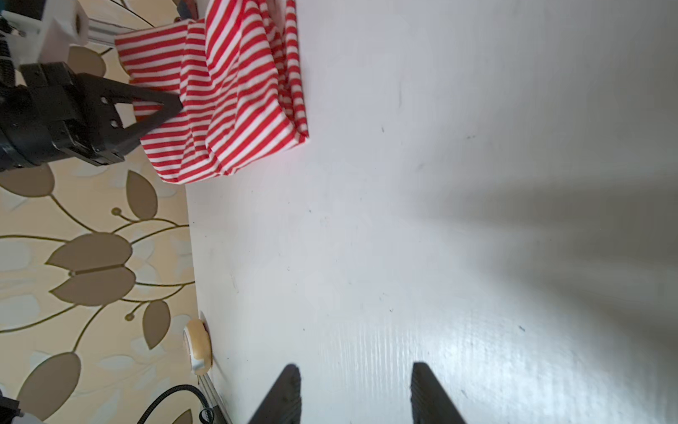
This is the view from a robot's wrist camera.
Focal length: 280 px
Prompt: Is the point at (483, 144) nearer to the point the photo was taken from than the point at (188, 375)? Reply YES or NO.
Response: YES

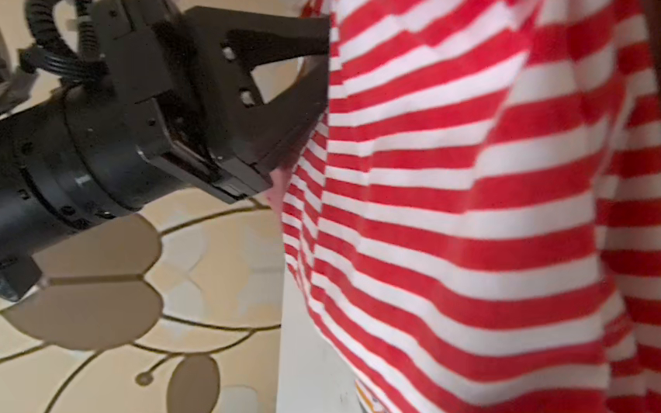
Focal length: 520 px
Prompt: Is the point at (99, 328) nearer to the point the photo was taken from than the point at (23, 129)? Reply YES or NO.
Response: NO

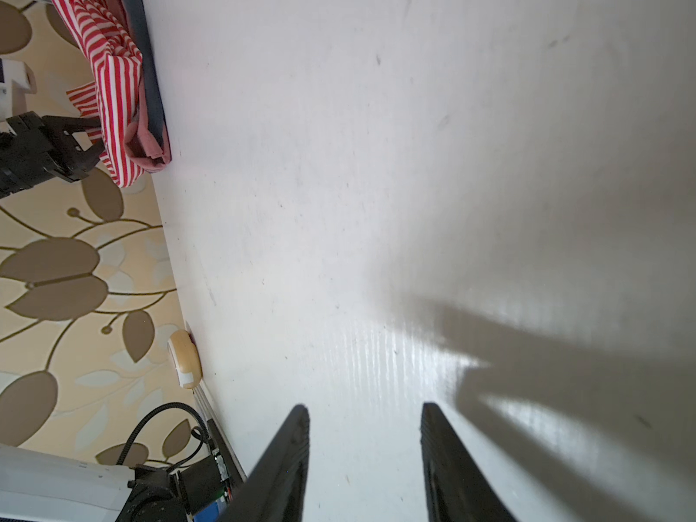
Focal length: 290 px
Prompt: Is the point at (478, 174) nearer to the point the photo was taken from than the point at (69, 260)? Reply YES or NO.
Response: YES

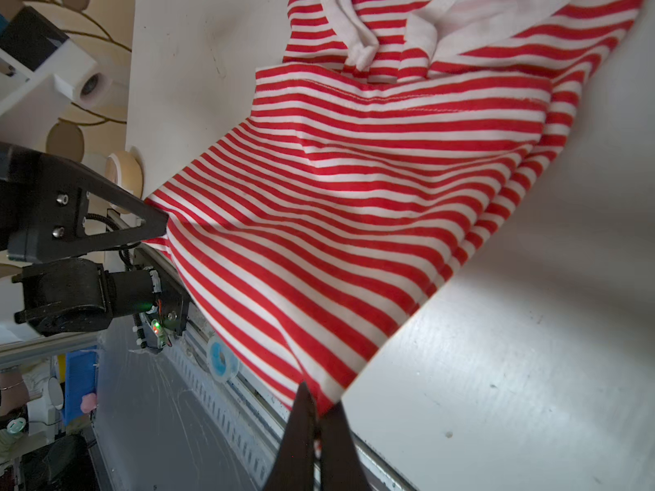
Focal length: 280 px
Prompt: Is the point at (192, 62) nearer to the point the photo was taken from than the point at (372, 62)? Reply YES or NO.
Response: NO

